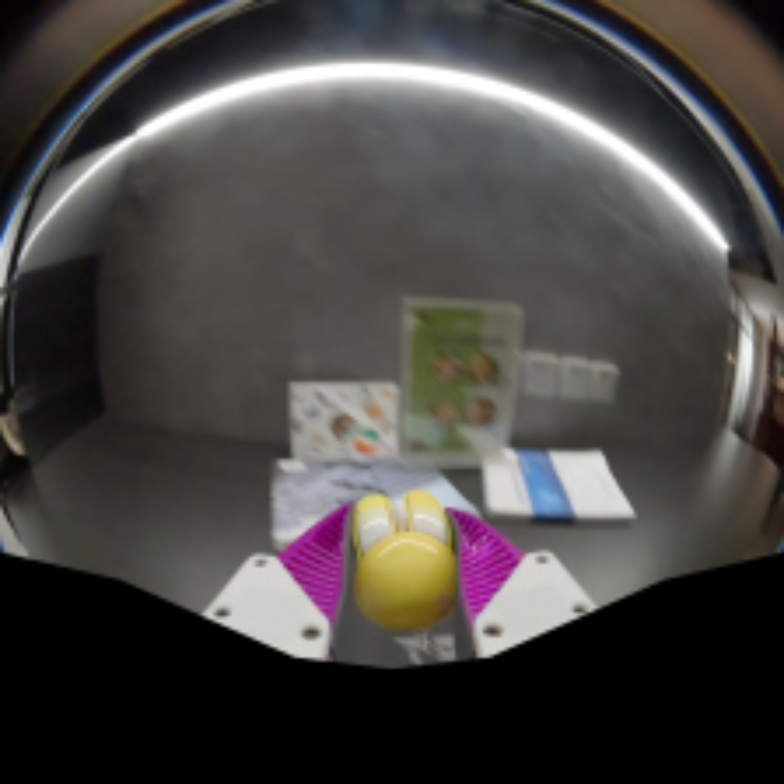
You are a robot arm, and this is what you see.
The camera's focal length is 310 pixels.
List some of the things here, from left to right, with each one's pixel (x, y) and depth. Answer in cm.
white patterned card: [330, 421]; 59.4 cm
green framed picture: [460, 358]; 53.9 cm
white and blue booklet: [526, 484]; 50.4 cm
white wall socket: [540, 372]; 62.6 cm
white wall socket: [575, 376]; 63.0 cm
white wall socket: [603, 376]; 63.3 cm

